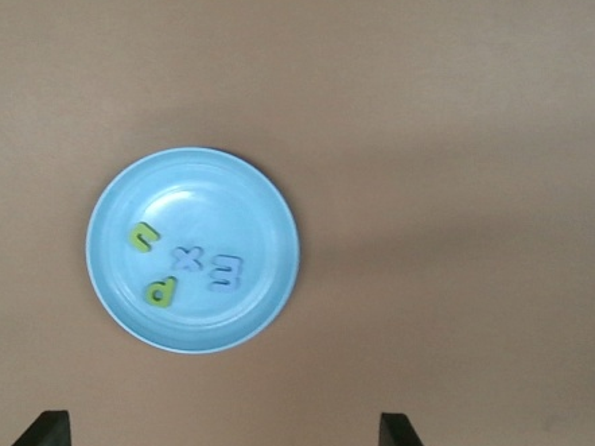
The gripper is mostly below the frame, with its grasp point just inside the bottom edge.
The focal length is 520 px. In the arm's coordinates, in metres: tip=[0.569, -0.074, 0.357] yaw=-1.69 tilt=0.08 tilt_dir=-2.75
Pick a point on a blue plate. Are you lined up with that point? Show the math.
Blue plate: pixel (194, 253)
Spot straight below the gripper: (232, 251)
Error right in the image ~ -0.038 m
Error up in the image ~ -0.001 m
Image right, in the arm's axes = (cos(yaw), sin(yaw)) = (cos(-1.69), sin(-1.69)) = (-0.119, -0.993)
Image up, in the arm's axes = (-sin(yaw), cos(yaw)) = (0.993, -0.119)
Move = error right * image right + error up * image up = -0.038 * (-0.119, -0.993) + (-0.001) * (0.993, -0.119) = (0.004, 0.038) m
Goal = tip + move = (0.569, -0.074) + (0.004, 0.038) = (0.573, -0.036) m
Length of the move = sqrt(0.004**2 + 0.038**2) = 0.038 m
Lined up (within 0.02 m)? 0.038 >= 0.02, so no
